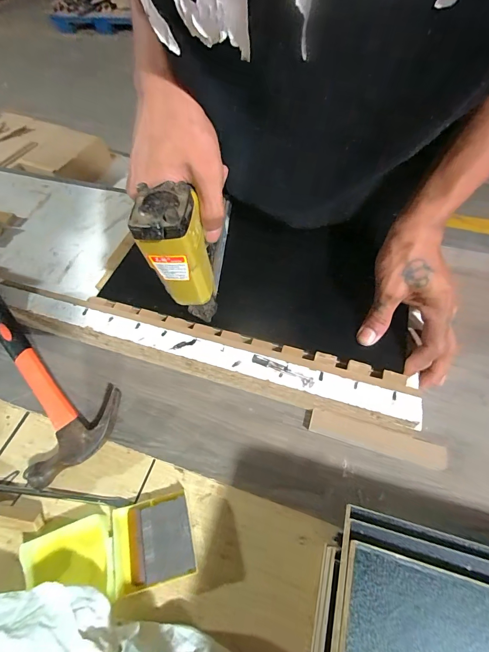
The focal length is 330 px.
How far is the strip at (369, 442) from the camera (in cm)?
30.8
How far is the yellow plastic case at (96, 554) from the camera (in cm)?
27.2
